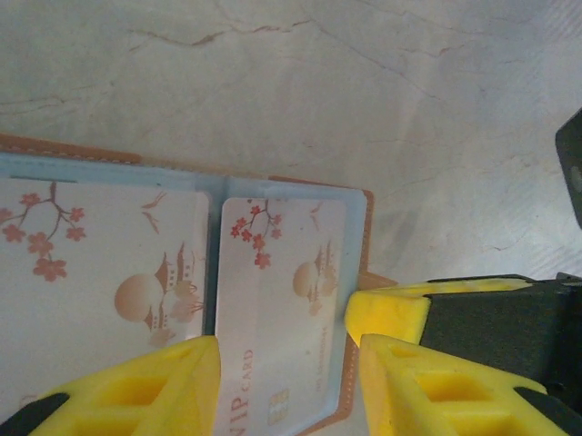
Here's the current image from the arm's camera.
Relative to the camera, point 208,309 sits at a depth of 4.2 in.
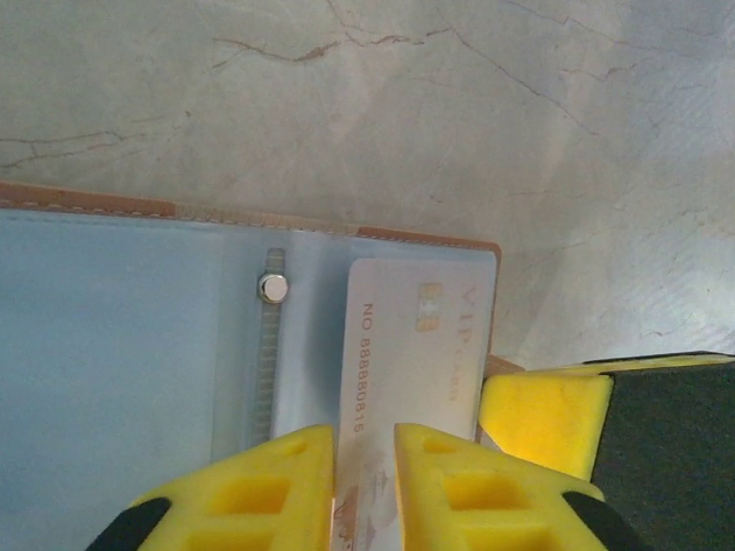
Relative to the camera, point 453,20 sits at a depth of 5.0 in.
